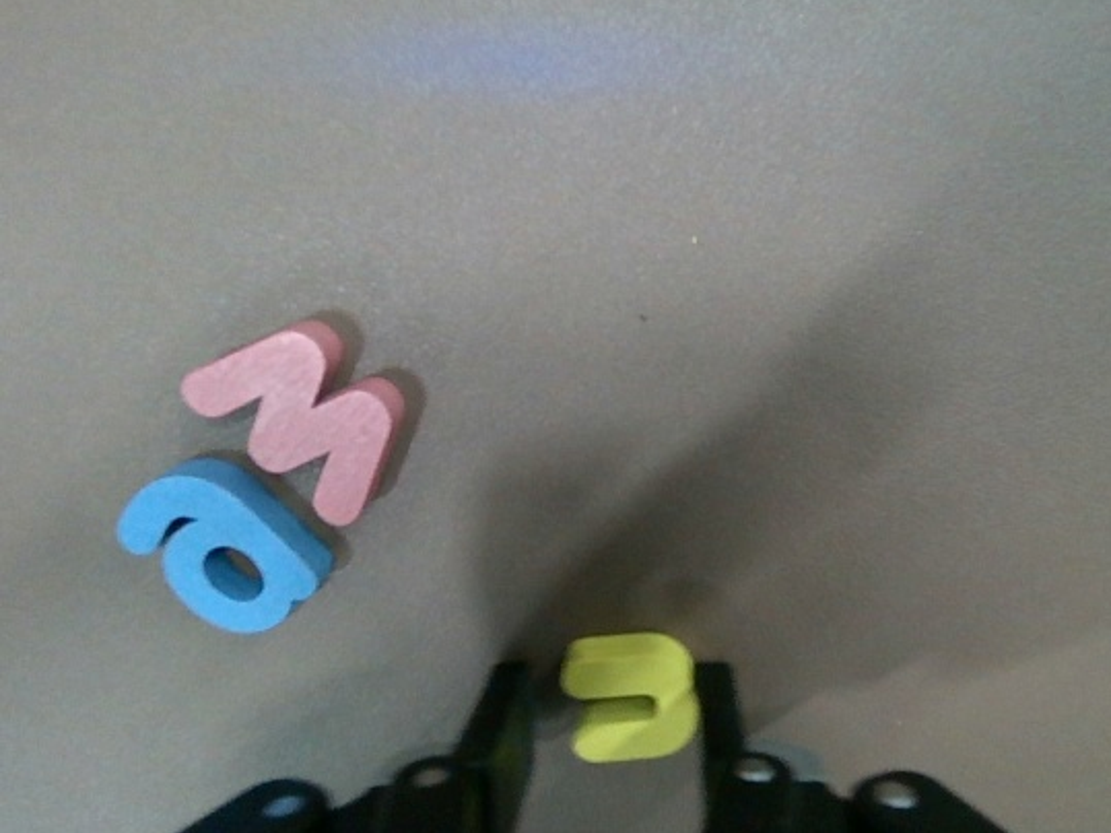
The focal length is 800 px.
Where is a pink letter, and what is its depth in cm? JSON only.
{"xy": [285, 368], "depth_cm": 13.0}
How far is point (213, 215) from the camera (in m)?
0.130
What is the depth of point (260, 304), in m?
0.134
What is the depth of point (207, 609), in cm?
14.3
